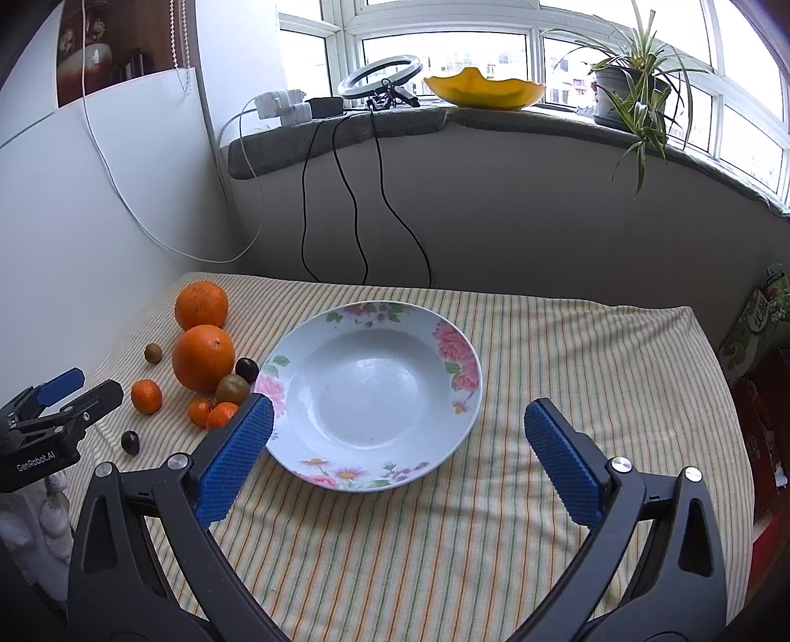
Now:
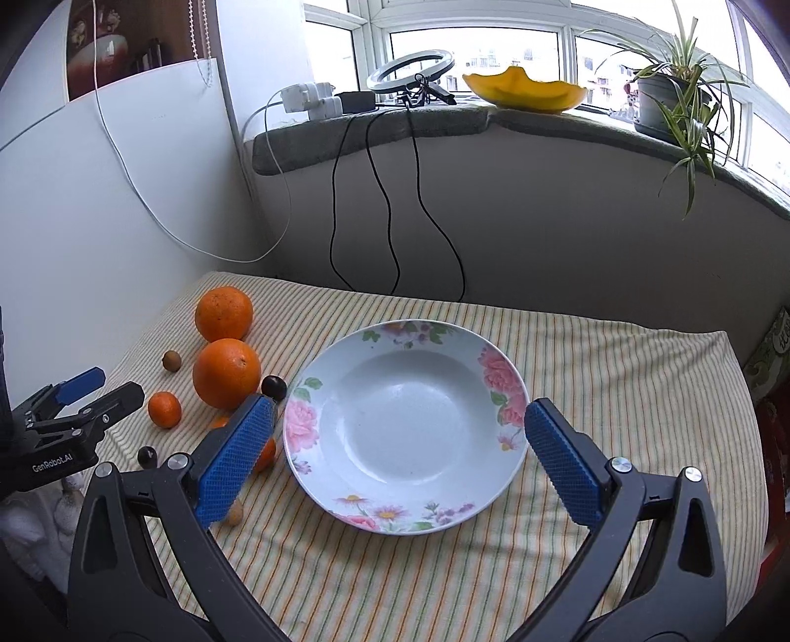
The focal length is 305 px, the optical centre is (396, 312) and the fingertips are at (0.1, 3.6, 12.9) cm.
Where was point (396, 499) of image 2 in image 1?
[356, 461]
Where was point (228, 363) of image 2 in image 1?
[203, 345]
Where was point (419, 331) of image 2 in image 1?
[378, 311]
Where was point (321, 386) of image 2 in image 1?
[289, 363]
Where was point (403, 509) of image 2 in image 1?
[363, 470]
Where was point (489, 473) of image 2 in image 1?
[442, 433]
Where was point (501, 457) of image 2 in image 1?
[455, 419]
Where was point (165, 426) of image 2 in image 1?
[147, 412]
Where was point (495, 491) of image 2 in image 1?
[449, 450]
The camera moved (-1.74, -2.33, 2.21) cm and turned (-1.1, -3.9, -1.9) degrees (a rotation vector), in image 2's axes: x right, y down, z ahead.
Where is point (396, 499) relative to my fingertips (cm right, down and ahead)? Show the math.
In image 1: (356, 461)
Lens distortion: too large to triangulate
Depth by eye: about 17.0 cm
Right of the camera: about 0.0 cm
Down from the camera: about 12.1 cm
From the fingertips = (right, down, depth) - fingertips = (0.0, 12.1, 17.0) - (0.1, 3.6, 12.9) = (-0.1, 8.5, 4.1) cm
Between the fingers? no
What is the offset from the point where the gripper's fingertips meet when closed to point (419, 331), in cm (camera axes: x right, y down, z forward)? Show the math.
In image 1: (378, 311)
Lens distortion: small
With the camera's turn undone = (378, 311) rotated by (1.1, 3.9, 1.9) degrees = (399, 305)
Disparity in y = 305 - 331 = -26 px
Pixels from centre = 305 - 312 = -7 px
Depth = (focal length * move down - pixels from centre * move ahead) / disparity = (305 * (-2.33) - (-7) * 2.21) / (-26) = (-710.65 - (-15.47)) / (-26) = -695.18 / (-26) = 26.7 cm
Right of the camera = (x - centre x) * depth / focal length = (419 - 396) * 26.7 / 305 = 2.0 cm
Down from the camera = (y - centre y) * depth / focal length = (331 - 312) * 26.7 / 305 = 1.7 cm
From the fingertips = (right, down, depth) - fingertips = (2.0, 1.7, 26.7) - (0.1, 3.6, 12.9) = (1.9, -1.9, 13.8) cm
Between the fingers? no
